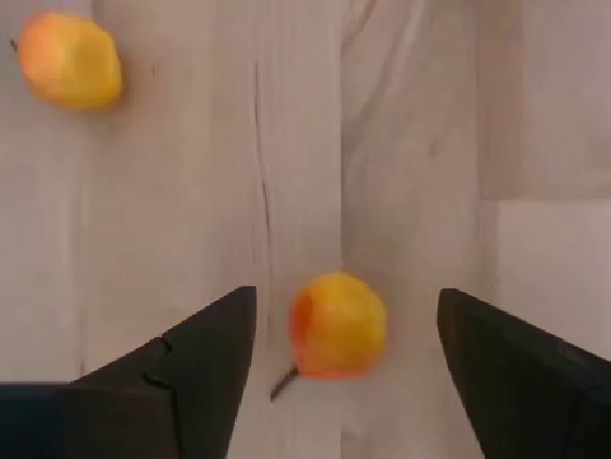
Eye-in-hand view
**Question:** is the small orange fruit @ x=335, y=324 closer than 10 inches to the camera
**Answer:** Yes

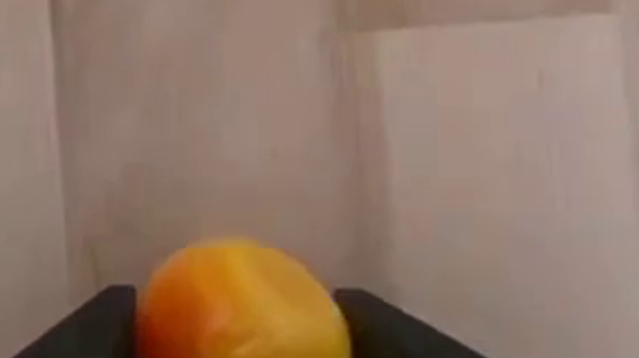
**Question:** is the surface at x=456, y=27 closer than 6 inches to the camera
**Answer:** Yes

